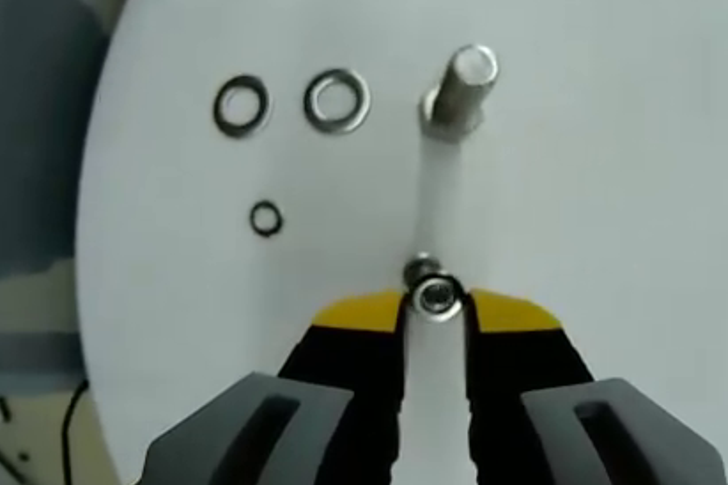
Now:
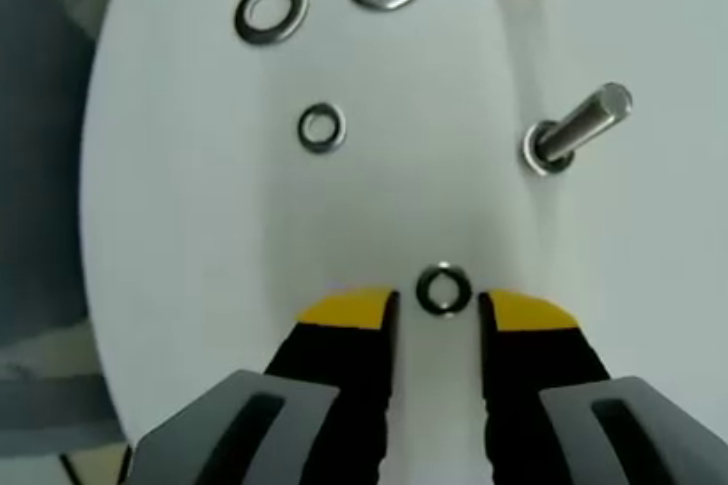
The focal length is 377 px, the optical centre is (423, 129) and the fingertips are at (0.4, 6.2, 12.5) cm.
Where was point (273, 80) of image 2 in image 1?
[236, 170]
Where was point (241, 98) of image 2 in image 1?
[211, 178]
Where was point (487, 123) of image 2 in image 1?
[389, 246]
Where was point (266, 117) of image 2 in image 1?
[228, 199]
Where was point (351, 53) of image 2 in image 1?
[298, 165]
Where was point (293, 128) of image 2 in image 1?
[246, 213]
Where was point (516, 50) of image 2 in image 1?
[426, 191]
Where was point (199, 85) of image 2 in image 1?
[180, 156]
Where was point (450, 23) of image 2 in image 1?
[380, 155]
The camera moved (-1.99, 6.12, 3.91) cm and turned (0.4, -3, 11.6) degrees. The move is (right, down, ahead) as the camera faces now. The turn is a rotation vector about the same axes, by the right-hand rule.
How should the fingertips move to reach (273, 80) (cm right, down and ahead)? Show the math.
Same point in image 1: (236, 170)
Lens distortion: too large to triangulate
Estimated depth ≈ 14.4 cm
Right of the camera ≈ -6.1 cm
Down from the camera ≈ -2.0 cm
Offset = (right, down, depth) - fingertips = (-6.1, -2.0, 14.4) - (0.4, 6.2, 12.5) = (-6.5, -8.2, 1.9) cm
Between the fingers? no
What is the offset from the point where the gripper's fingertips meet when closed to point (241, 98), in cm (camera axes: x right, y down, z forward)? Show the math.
Same point in image 1: (211, 178)
Lens distortion: too large to triangulate
Estimated depth ≈ 14.3 cm
Right of the camera ≈ -7.5 cm
Down from the camera ≈ -1.3 cm
Offset = (right, down, depth) - fingertips = (-7.5, -1.3, 14.3) - (0.4, 6.2, 12.5) = (-7.9, -7.5, 1.8) cm
Between the fingers? no
